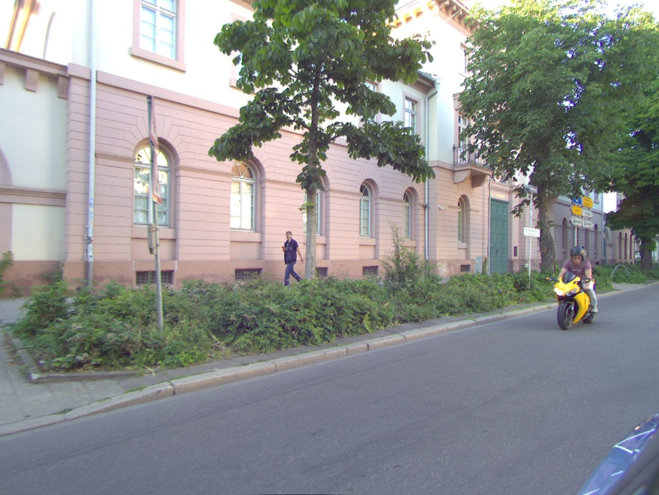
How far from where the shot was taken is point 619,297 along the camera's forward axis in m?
14.9

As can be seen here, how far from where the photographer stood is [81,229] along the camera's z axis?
9729mm

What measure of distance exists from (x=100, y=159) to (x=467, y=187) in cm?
1791

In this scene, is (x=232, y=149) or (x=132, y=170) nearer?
(x=232, y=149)

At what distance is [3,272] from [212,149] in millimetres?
6046

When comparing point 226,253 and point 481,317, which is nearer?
point 481,317

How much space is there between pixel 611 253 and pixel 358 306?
48616 millimetres

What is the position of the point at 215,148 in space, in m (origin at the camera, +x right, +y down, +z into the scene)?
(-2.06, -1.72, 7.22)

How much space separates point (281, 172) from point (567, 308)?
9256mm

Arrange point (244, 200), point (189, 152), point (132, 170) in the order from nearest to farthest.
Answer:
point (132, 170) < point (189, 152) < point (244, 200)

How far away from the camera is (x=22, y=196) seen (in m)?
9.15

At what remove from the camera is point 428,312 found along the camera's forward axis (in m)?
9.02

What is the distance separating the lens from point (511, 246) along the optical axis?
2763 cm

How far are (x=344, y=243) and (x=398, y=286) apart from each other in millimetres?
5016

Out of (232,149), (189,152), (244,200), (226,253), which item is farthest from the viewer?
(244,200)

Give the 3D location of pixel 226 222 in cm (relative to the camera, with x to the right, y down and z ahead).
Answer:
(-323, -76, 1261)

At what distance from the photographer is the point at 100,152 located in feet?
32.7

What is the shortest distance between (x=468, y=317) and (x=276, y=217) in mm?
7187

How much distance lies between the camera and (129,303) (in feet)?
20.9

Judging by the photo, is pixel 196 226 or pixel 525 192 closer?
pixel 196 226

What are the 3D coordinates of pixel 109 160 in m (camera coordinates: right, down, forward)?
(-5.67, -2.16, 10.15)

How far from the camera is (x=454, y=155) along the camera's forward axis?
21194 mm

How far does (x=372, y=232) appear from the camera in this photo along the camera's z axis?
59.5 feet
